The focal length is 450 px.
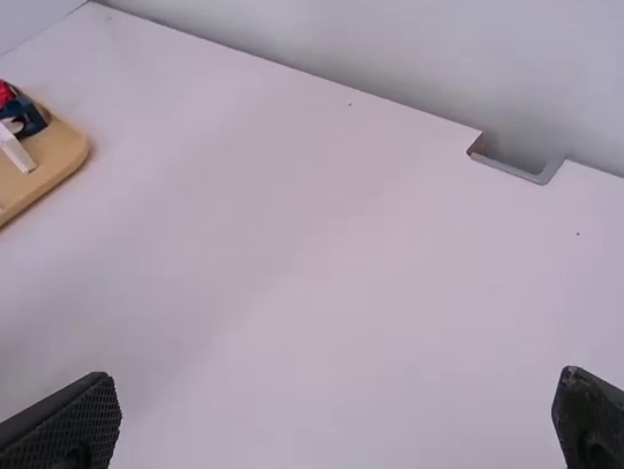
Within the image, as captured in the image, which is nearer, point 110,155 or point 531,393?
point 531,393

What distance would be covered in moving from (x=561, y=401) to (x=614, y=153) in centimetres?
29.3

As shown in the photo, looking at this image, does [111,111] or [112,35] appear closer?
[111,111]

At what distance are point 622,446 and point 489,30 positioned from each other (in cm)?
31.4

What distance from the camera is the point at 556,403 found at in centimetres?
9.2

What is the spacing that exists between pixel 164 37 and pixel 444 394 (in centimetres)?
57.1

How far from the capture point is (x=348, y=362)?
0.888 ft

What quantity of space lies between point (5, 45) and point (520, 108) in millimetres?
749

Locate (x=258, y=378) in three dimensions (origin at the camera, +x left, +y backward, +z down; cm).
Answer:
(3.2, -28.0, 8.8)

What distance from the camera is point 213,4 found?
0.548 m

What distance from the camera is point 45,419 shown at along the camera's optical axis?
0.075 metres

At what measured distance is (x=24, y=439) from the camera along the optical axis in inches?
2.76

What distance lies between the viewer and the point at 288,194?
1.209 feet

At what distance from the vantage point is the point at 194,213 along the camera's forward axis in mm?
384

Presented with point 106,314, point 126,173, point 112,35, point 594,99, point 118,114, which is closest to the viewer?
point 594,99

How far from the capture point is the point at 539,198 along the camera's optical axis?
306 millimetres

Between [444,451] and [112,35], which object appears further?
[112,35]

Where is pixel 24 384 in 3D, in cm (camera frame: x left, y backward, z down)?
(20.0, -32.2, 10.4)

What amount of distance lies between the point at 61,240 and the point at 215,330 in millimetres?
192

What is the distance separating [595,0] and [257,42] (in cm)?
37.8

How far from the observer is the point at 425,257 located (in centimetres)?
30.1

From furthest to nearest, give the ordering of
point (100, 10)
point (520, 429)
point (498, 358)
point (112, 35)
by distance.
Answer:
point (100, 10)
point (112, 35)
point (498, 358)
point (520, 429)

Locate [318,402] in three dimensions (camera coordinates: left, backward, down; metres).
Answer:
(-0.004, -0.261, 0.097)
